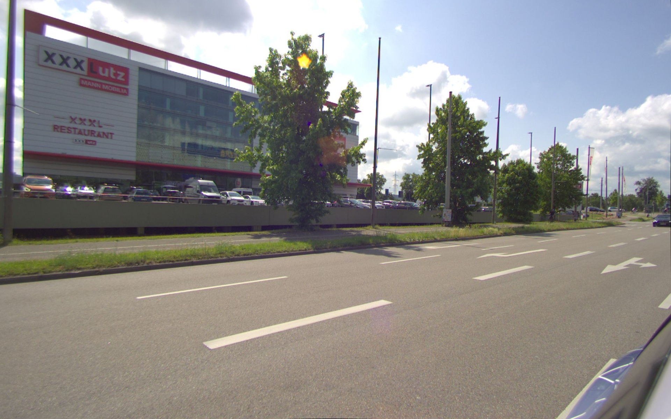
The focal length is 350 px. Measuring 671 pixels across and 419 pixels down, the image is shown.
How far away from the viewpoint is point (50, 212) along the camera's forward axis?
50.9ft

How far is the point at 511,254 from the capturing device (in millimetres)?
11760

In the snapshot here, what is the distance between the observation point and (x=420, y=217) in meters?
34.7

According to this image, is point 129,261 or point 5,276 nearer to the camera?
point 5,276

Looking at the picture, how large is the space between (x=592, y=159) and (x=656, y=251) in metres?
50.1

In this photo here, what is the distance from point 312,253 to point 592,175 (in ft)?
196

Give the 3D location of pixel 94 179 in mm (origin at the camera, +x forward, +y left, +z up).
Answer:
(60915, 41509, 4455)

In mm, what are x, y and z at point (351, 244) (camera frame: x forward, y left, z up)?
(12857, -743, -1393)

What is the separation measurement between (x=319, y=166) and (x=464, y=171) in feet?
51.8

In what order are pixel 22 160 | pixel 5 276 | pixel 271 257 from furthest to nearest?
pixel 22 160, pixel 271 257, pixel 5 276

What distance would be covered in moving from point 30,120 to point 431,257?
68370mm

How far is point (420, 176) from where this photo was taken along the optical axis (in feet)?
93.8

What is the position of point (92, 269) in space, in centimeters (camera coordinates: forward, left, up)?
(770, 530, -136)

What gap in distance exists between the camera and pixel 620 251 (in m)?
13.1

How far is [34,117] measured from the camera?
5499 cm

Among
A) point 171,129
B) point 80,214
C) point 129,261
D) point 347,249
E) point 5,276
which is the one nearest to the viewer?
point 5,276

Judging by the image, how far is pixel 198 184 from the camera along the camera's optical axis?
33129 millimetres

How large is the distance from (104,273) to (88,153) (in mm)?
64395

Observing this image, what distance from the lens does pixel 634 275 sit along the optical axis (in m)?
8.14

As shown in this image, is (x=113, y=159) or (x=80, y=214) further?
(x=113, y=159)

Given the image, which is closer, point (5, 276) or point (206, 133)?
point (5, 276)

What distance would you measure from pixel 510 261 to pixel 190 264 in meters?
8.89

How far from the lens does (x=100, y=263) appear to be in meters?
7.97
